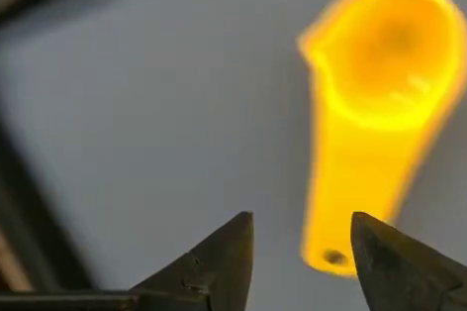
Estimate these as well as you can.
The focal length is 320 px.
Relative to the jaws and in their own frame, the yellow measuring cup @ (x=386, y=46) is 4 cm right, 6 cm up and 4 cm forward.
